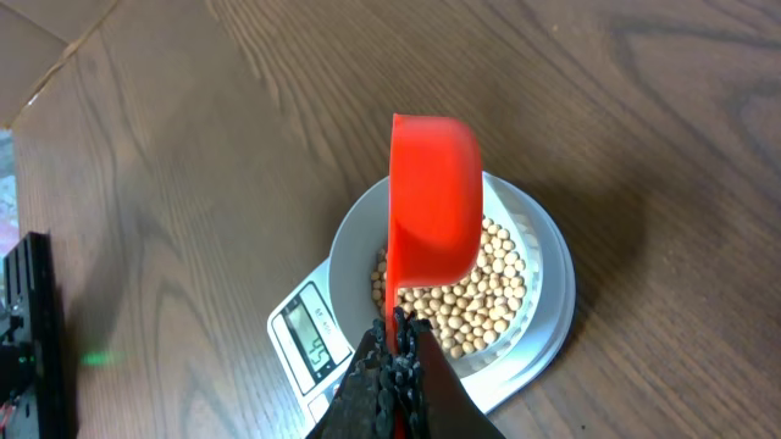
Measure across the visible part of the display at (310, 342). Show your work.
Physical size ≈ 4.8 cm
Edge pixels: (295, 309), (321, 365)
Apparent size = √((321 − 295)² + (365 − 309)²) = 62 px
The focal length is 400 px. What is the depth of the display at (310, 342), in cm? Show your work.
Depth = focal length × physical size ÷ apparent size = 400 × 4.8 ÷ 62 = 31.0 cm
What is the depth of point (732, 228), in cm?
22.5
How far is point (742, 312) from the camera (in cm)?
21.2
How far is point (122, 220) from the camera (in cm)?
48.6
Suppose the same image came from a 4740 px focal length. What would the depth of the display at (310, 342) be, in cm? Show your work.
Depth = focal length × physical size ÷ apparent size = 4740 × 4.8 ÷ 62 = 367.0 cm
